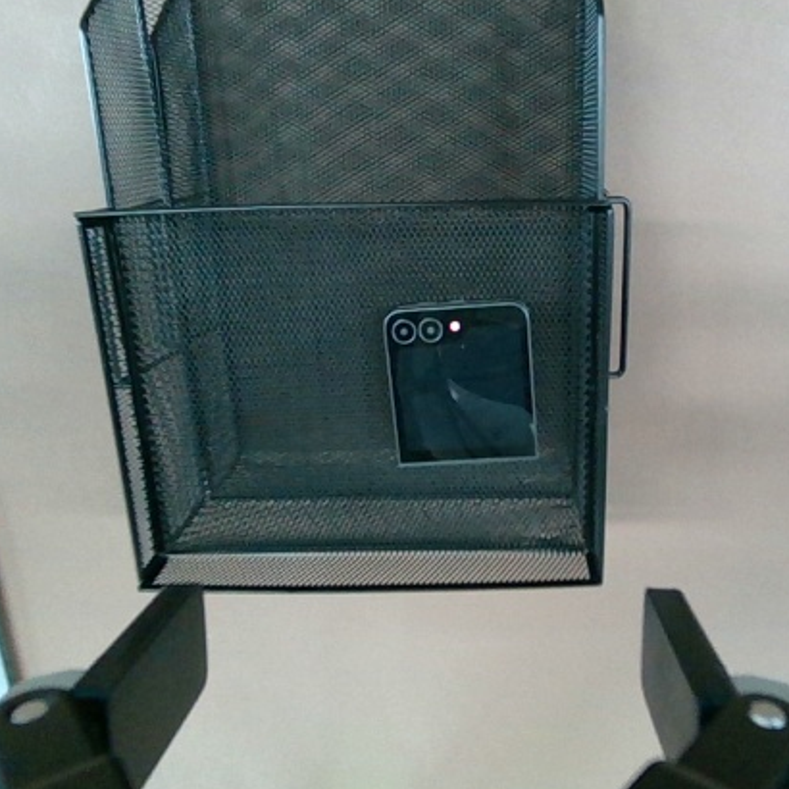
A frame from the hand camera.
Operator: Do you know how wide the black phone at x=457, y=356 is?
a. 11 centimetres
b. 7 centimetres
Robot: b
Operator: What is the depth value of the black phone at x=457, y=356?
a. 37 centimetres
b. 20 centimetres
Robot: a
